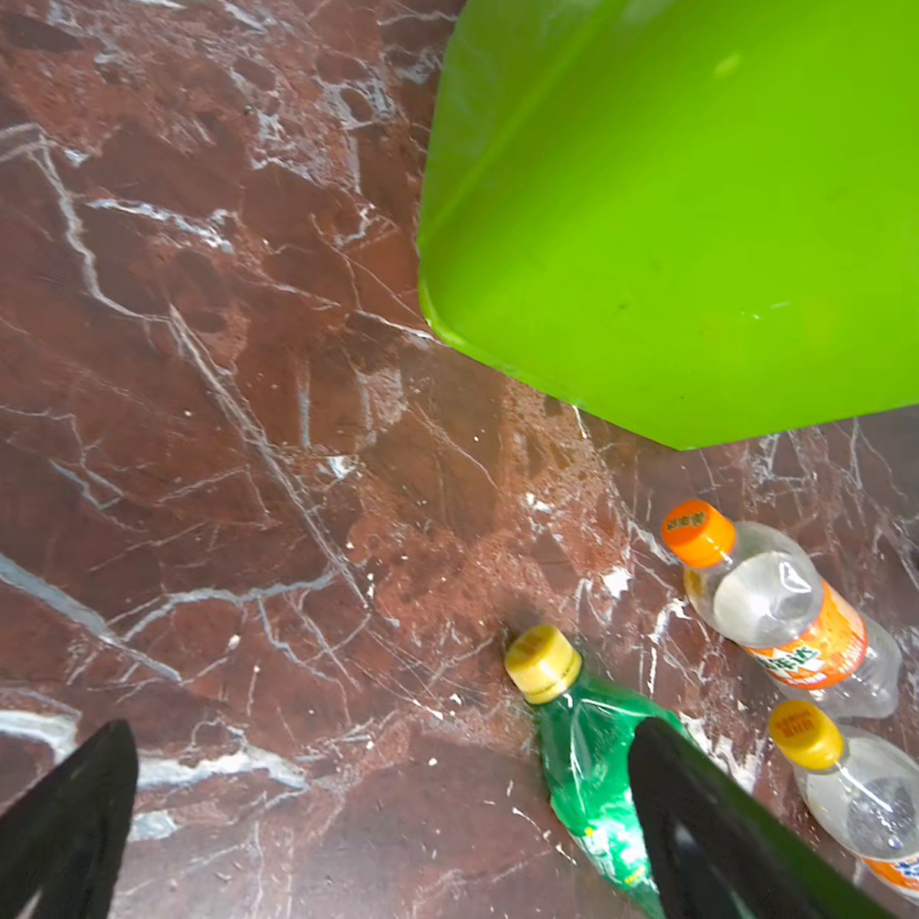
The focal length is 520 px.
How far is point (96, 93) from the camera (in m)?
0.214
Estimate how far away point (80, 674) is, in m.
0.170
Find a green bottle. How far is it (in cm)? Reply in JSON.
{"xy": [588, 713], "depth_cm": 22.3}
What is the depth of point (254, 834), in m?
0.183
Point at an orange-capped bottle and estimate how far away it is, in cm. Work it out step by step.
Position in the image: (762, 595)
Opposite edges: (671, 511), (893, 712)
Size in pixels = √((893 − 671)² + (712 − 511)²) = 299 px
Real size ≈ 15.8 cm
Depth = focal length × real size ÷ size in pixels = 520 × 15.8 ÷ 299 = 27.5 cm
